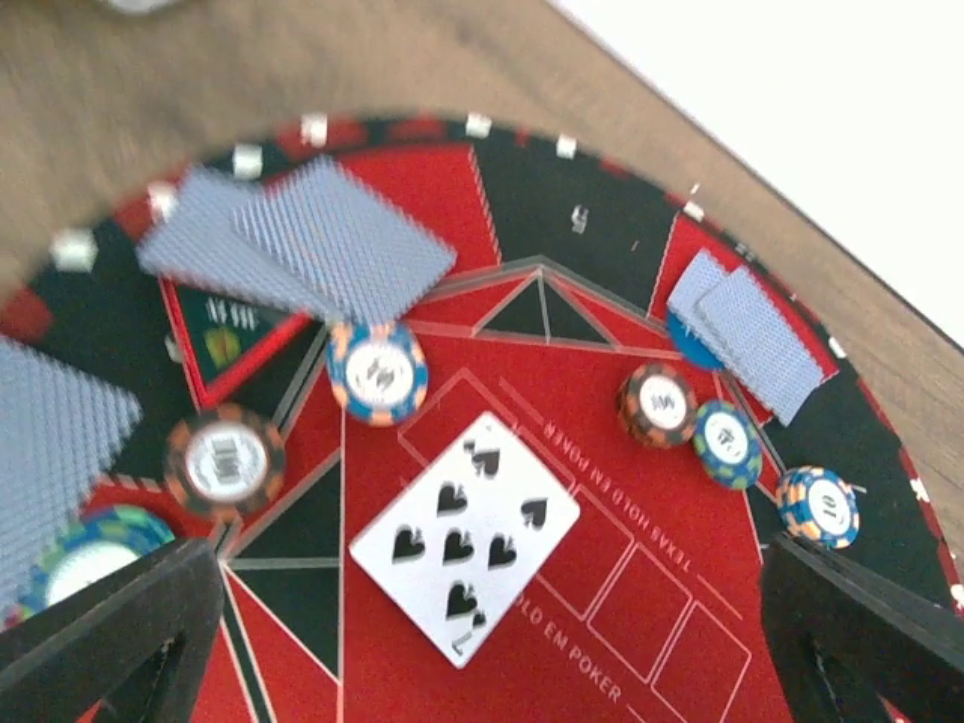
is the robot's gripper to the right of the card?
yep

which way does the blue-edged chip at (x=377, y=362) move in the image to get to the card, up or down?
down

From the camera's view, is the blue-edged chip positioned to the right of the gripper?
nope

